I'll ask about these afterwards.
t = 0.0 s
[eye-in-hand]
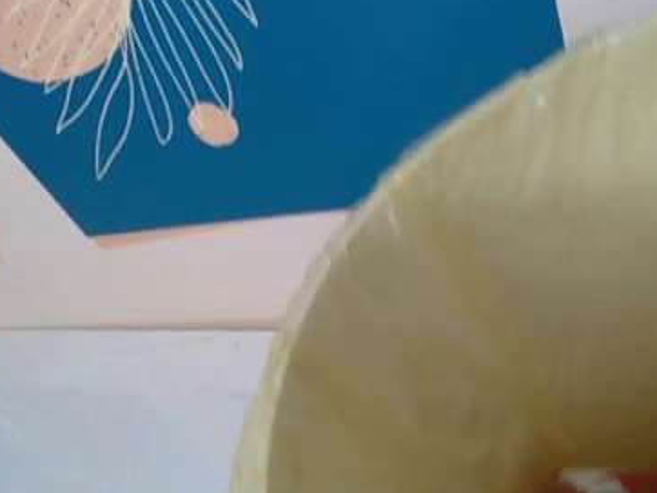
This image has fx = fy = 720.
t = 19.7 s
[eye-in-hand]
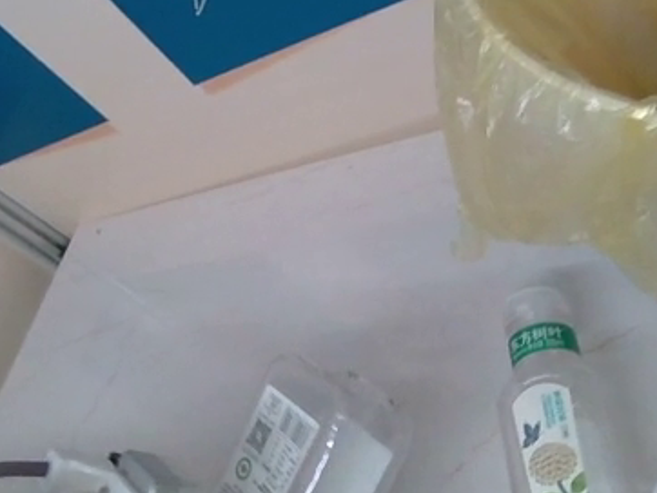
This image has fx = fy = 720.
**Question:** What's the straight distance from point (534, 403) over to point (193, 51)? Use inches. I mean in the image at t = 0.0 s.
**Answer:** ~11.3 inches

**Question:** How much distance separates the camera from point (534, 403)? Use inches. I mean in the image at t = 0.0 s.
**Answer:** ~11.5 inches

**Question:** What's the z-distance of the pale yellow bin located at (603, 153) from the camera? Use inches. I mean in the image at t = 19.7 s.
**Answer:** ~5.8 inches

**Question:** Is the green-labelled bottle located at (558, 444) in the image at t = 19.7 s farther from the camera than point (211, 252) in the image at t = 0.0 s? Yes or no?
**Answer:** no

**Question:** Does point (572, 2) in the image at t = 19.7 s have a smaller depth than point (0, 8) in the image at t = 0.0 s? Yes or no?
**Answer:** yes

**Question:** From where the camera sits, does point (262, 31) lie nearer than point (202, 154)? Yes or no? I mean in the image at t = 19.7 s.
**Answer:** yes

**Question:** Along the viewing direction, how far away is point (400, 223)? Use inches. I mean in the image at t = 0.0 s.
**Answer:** ~8.6 inches

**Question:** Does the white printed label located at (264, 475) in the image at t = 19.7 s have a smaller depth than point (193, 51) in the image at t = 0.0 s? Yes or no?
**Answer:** yes

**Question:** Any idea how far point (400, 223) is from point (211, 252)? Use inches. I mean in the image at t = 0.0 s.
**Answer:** ~15.3 inches

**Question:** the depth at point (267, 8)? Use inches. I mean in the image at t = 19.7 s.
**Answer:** ~22.5 inches

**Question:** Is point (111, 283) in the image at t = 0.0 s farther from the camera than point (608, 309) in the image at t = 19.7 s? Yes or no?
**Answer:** yes

